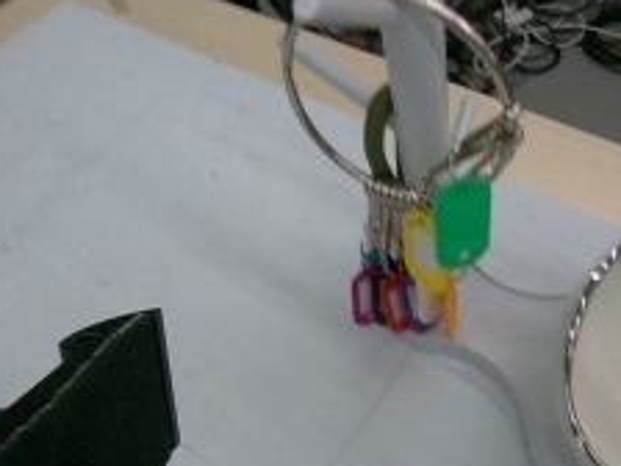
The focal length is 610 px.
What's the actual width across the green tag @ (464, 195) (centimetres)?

2.1 centimetres

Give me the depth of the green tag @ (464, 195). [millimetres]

228 millimetres

